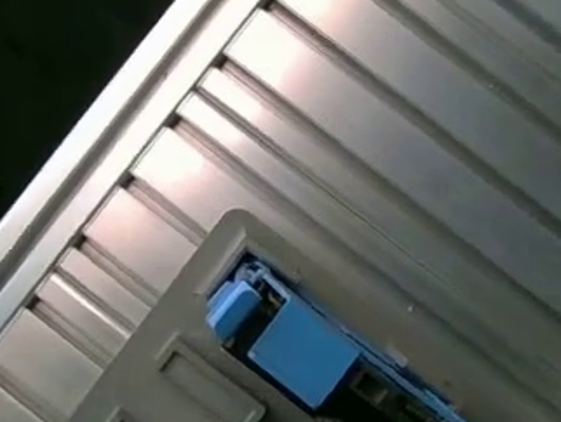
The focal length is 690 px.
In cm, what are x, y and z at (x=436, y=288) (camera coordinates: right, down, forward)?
(8.1, 4.0, 36.3)

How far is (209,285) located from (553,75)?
8.27 inches

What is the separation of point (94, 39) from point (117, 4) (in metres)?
0.07

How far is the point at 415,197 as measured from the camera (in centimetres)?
36.2

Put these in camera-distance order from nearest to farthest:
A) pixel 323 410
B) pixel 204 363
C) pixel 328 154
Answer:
pixel 323 410
pixel 204 363
pixel 328 154

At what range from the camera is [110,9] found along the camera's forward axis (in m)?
1.12

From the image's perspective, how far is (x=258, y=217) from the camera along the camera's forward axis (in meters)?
0.36

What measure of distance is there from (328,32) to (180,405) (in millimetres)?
205

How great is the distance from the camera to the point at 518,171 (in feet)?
1.19

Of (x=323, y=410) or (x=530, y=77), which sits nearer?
(x=323, y=410)

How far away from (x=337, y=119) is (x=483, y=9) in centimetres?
9.7

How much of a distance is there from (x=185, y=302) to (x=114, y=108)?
0.11 m

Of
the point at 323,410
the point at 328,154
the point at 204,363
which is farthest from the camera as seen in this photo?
the point at 328,154

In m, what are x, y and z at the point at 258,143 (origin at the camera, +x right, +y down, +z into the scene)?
(-0.011, -0.035, 0.359)

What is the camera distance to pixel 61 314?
0.35 meters

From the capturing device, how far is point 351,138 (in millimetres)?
360

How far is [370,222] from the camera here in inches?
14.21

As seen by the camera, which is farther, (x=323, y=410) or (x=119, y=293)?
(x=119, y=293)

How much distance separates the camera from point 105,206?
0.35 metres

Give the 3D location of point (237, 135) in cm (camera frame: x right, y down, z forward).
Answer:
(-2.2, -4.0, 35.8)

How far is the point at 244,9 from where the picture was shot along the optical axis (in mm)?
357

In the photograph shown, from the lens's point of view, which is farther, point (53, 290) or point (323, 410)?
point (53, 290)

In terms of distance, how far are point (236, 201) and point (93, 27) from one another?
868 mm
